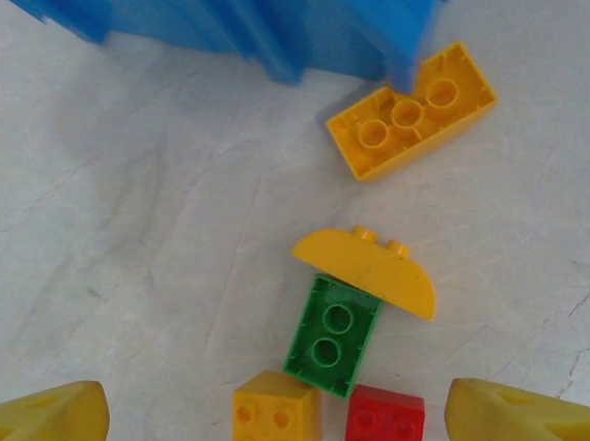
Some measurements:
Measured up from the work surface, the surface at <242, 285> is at 0 cm.
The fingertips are 11 cm off the work surface.
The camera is 20 cm above the work surface.
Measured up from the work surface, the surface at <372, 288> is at 3 cm.
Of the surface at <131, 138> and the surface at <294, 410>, the surface at <294, 410> is higher.
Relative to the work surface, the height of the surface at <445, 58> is 2 cm.
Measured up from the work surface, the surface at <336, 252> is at 3 cm.
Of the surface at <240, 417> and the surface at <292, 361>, the surface at <240, 417> is higher.
